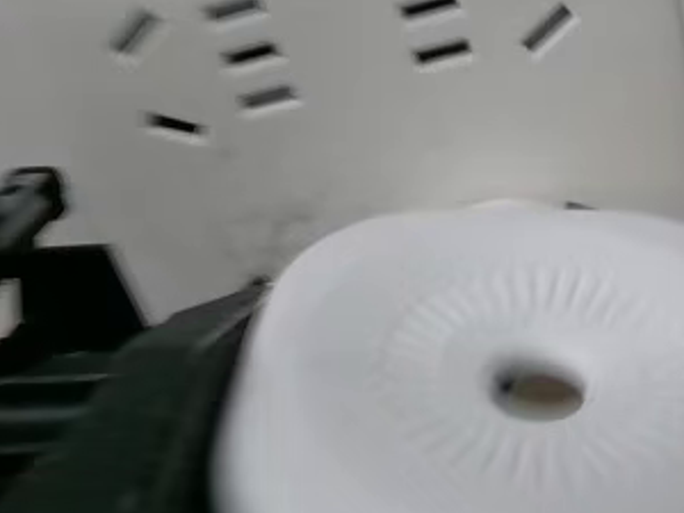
### What's the z-distance of the spot at (267, 379) from the camera? Report lengths in mm. Leave out the unit.
80

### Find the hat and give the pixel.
not in the image

### depth of the mosquito repellent heater at (541, 448)
Report lengths in mm. Leave out the unit.
71

